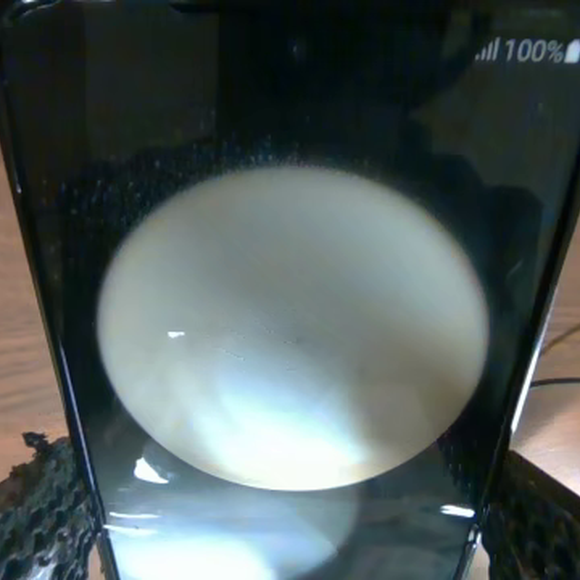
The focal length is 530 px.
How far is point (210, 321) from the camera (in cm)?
7.5
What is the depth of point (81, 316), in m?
0.07
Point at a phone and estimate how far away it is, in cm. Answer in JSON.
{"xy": [434, 102], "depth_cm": 6.3}
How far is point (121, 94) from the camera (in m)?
0.06
